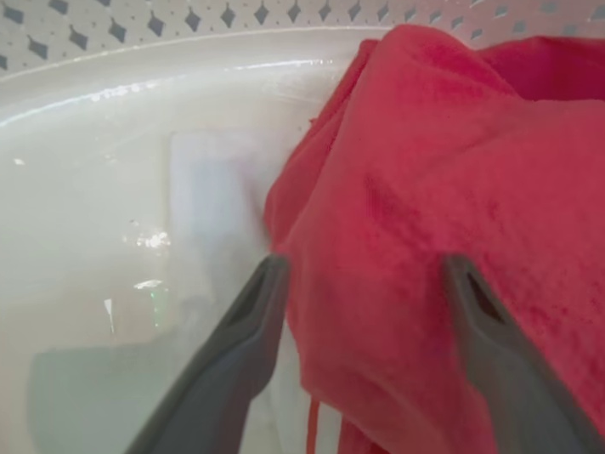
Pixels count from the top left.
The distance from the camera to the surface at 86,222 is 17.6 cm.
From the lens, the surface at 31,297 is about 17.3 cm away.
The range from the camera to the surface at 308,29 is 17.0 cm.
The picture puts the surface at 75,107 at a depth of 17.2 cm.
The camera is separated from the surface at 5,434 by 16.8 cm.
